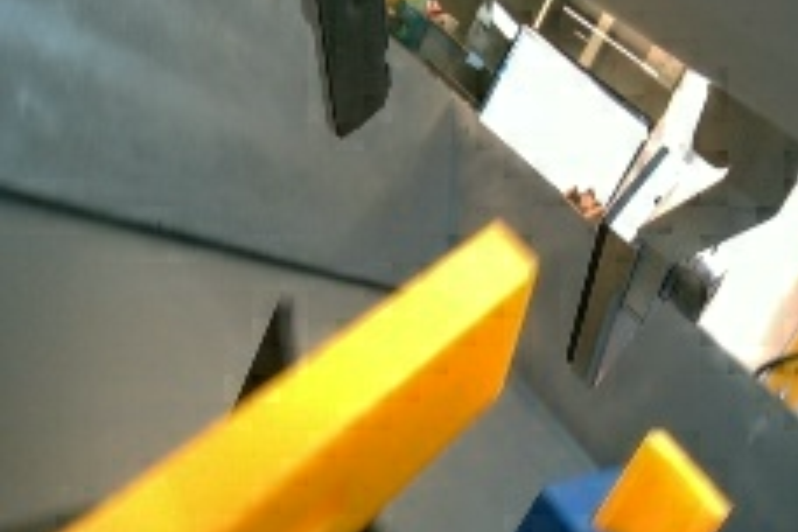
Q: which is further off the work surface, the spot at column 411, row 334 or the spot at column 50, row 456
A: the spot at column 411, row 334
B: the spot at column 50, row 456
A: A
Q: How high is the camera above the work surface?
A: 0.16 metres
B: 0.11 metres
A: A
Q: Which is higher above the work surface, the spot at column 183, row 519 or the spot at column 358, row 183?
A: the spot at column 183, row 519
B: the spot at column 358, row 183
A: A
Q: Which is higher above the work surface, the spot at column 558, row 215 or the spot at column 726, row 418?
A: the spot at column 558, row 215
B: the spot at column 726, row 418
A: A
